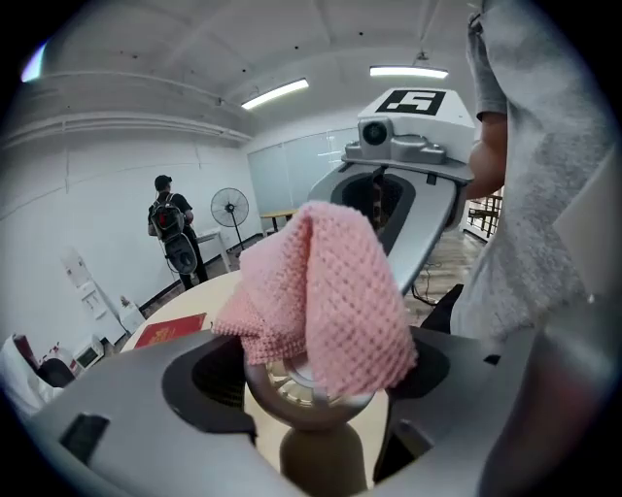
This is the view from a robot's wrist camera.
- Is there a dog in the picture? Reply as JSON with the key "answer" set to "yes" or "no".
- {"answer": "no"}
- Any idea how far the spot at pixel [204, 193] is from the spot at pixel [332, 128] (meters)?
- 3.19 meters.
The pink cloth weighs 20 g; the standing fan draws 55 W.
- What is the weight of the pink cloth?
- The pink cloth weighs 20 g.
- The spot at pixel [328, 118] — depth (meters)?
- 2.66 meters.
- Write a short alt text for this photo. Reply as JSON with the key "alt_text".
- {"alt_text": "Fisheye view from a gripper camera of a pink textured cloth over a pale table in a white-walled room"}
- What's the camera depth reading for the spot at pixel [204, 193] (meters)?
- 2.62 meters.
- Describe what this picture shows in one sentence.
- A gripper is at a pink textured cloth above a pale round table, with a second gripper device nearby, a person in a grey top on the right, and someone dressed in black standing near a fan in the background.
